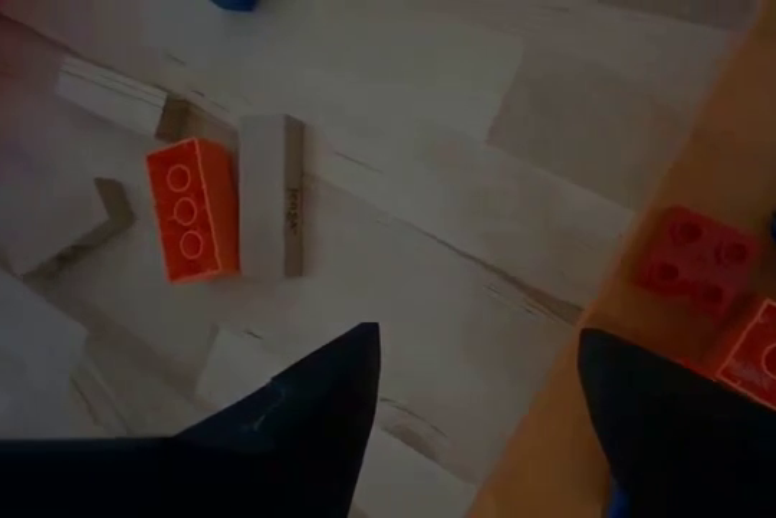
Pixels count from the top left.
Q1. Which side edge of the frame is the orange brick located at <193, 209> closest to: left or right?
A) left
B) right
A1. A

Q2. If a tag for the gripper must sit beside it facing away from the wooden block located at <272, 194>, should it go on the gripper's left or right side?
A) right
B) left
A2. A

